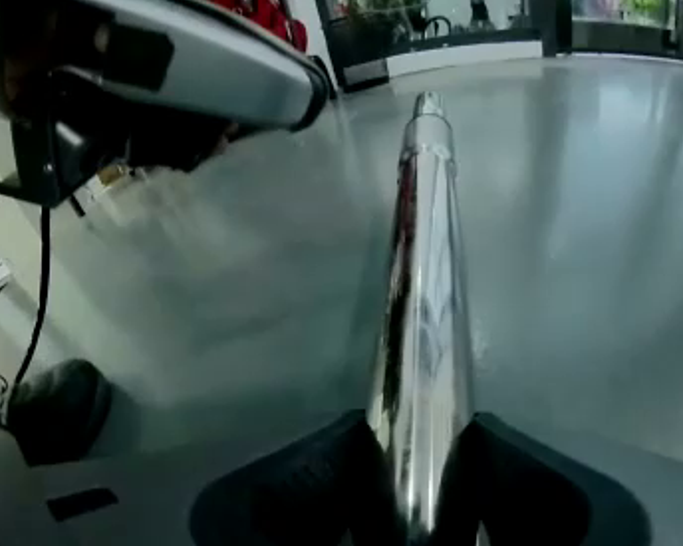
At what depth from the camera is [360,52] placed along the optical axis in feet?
3.71

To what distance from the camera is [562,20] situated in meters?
0.85

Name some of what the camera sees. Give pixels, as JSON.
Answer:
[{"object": "tube", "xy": [417, 271]}, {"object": "cable", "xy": [44, 271]}]

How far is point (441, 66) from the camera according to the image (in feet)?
3.65

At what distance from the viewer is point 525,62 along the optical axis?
2.955 feet

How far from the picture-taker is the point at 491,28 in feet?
3.33

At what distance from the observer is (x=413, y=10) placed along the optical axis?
41.97 inches

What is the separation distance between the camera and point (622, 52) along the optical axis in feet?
2.72
